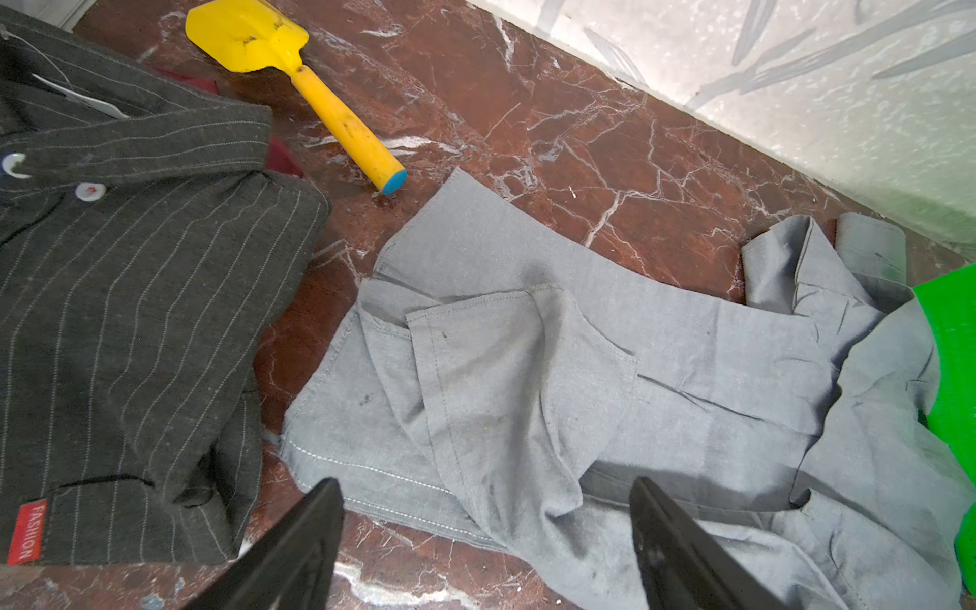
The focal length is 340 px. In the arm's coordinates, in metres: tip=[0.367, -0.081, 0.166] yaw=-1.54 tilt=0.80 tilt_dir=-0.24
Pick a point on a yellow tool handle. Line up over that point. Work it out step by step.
Yellow tool handle: at (367, 151)
Going straight down, the gripper lands at: (425, 452)
Error right in the image ≈ -0.053 m
Error up in the image ≈ 0.199 m
Image right, in the arm's axes = (cos(yaw), sin(yaw)) = (cos(-1.54), sin(-1.54)) = (0.031, -1.000)
Image up, in the arm's axes = (-sin(yaw), cos(yaw)) = (1.000, 0.031)
Move = error right · image right + error up · image up = -0.053 · (0.031, -1.000) + 0.199 · (1.000, 0.031) = (0.197, 0.059) m
Goal = tip + move = (0.367, -0.081) + (0.197, 0.059) = (0.564, -0.022) m
Length of the move = √(0.197² + 0.059²) = 0.206 m
Lined up to begin with (within 0.02 m)? 0.206 ≥ 0.02, so no
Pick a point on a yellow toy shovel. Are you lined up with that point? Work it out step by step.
Yellow toy shovel: at (242, 32)
Going straight down, the gripper lands at: (425, 452)
Error right in the image ≈ -0.148 m
Error up in the image ≈ 0.276 m
Image right, in the arm's axes = (cos(yaw), sin(yaw)) = (cos(-1.54), sin(-1.54)) = (0.031, -1.000)
Image up, in the arm's axes = (-sin(yaw), cos(yaw)) = (1.000, 0.031)
Move = error right · image right + error up · image up = -0.148 · (0.031, -1.000) + 0.276 · (1.000, 0.031) = (0.271, 0.157) m
Goal = tip + move = (0.367, -0.081) + (0.271, 0.157) = (0.638, 0.076) m
Length of the move = √(0.271² + 0.157²) = 0.313 m
Lined up (within 0.02 m)? 0.313 ≥ 0.02, so no
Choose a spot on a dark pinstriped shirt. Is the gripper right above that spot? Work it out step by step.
Dark pinstriped shirt: at (147, 280)
Going straight down, the gripper lands at: (425, 452)
Error right in the image ≈ -0.136 m
Error up in the image ≈ 0.078 m
Image right, in the arm's axes = (cos(yaw), sin(yaw)) = (cos(-1.54), sin(-1.54)) = (0.031, -1.000)
Image up, in the arm's axes = (-sin(yaw), cos(yaw)) = (1.000, 0.031)
Move = error right · image right + error up · image up = -0.136 · (0.031, -1.000) + 0.078 · (1.000, 0.031) = (0.074, 0.138) m
Goal = tip + move = (0.367, -0.081) + (0.074, 0.138) = (0.441, 0.057) m
Length of the move = √(0.074² + 0.138²) = 0.157 m
Lined up (within 0.02 m)? 0.157 ≥ 0.02, so no
